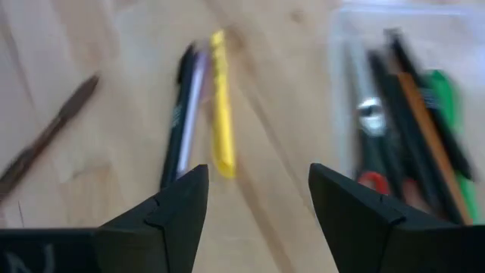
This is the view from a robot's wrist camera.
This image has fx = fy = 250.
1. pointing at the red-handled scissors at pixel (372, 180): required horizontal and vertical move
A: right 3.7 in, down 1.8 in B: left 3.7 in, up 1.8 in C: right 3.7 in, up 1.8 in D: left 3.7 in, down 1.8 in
A
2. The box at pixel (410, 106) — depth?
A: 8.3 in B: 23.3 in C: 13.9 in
A
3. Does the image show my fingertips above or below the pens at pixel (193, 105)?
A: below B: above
A
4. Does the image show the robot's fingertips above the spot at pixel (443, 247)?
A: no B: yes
B
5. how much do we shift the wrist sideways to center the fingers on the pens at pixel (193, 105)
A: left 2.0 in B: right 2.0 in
A
